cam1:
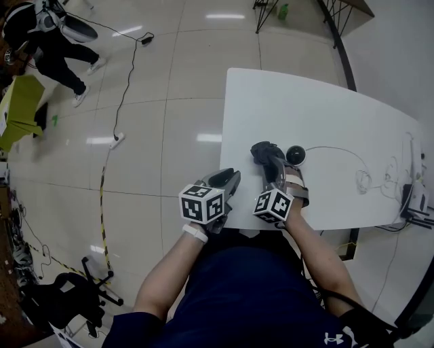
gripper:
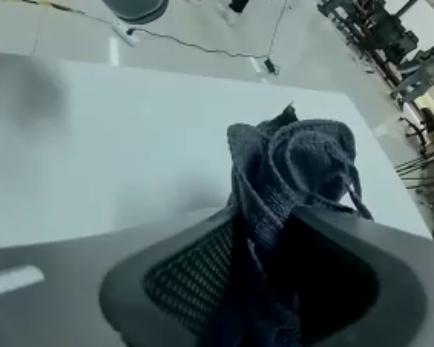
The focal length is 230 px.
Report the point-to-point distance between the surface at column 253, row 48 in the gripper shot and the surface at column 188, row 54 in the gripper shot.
0.72 m
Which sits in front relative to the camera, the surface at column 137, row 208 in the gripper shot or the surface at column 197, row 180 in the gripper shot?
The surface at column 137, row 208 in the gripper shot
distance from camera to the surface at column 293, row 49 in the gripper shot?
2.14 m
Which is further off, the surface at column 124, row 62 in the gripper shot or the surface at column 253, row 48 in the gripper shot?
The surface at column 253, row 48 in the gripper shot
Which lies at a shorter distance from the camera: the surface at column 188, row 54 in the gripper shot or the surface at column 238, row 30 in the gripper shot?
The surface at column 188, row 54 in the gripper shot
